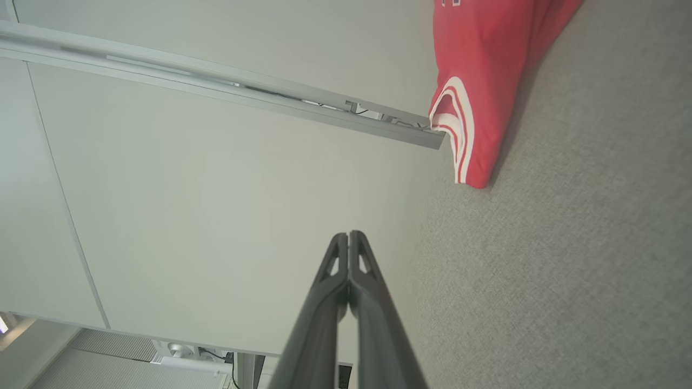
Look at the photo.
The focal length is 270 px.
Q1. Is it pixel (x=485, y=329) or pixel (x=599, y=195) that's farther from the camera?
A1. Pixel (x=485, y=329)

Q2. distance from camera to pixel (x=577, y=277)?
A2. 144 mm

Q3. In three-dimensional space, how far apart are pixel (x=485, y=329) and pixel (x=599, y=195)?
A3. 129 mm

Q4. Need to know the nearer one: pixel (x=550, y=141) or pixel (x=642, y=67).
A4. Pixel (x=642, y=67)

